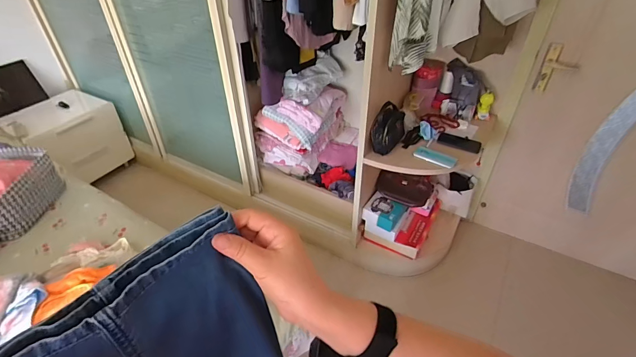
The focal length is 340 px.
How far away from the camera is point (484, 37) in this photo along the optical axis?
4.144ft

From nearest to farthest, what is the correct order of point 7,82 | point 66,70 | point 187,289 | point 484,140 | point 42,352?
1. point 42,352
2. point 187,289
3. point 484,140
4. point 7,82
5. point 66,70

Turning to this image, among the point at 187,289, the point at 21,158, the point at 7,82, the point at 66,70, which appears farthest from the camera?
the point at 66,70

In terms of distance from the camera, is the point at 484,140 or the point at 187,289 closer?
the point at 187,289

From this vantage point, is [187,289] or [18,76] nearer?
[187,289]

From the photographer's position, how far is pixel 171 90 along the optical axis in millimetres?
2683

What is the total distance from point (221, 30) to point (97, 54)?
1.217 metres

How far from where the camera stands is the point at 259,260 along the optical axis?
0.312m

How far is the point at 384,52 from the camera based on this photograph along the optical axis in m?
1.136

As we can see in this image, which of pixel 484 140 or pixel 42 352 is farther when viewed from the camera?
pixel 484 140

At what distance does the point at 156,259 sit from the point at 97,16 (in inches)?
88.75

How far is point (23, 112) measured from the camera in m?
1.962

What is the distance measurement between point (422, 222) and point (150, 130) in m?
1.669

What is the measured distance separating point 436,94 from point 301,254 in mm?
1539

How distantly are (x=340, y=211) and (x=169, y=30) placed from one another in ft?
5.882

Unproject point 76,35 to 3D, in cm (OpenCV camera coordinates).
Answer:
(-145.6, -86.3, 206.3)

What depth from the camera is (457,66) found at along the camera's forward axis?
1556 millimetres

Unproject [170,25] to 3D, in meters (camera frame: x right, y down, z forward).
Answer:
(-1.025, -1.064, 2.376)

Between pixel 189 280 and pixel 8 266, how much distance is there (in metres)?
1.255

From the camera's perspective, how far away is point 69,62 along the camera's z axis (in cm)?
218.1

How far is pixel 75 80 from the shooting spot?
224.0 cm

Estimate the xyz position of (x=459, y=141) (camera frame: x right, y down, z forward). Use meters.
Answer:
(0.644, -0.168, 1.558)

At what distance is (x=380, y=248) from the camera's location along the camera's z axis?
173.2 centimetres
